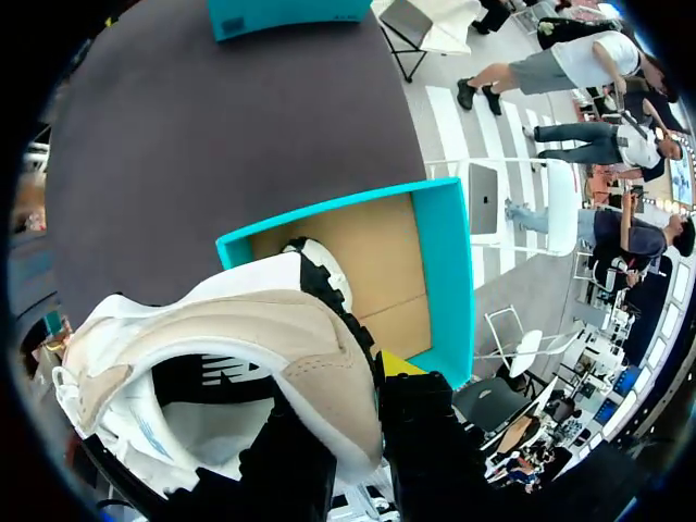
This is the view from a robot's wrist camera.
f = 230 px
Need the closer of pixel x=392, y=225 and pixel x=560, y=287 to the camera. Of pixel x=392, y=225 and pixel x=560, y=287, the lower depth value goes to pixel x=392, y=225.
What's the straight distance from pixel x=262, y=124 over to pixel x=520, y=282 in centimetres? Measured in 3D, the distance from pixel x=262, y=124 to pixel x=520, y=282 is 230 centimeters.
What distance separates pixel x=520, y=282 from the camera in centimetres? Measured from the camera, pixel x=520, y=282 is 183 centimeters away.
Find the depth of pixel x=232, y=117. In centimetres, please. The camera is separated from pixel x=232, y=117 by 27 centimeters.
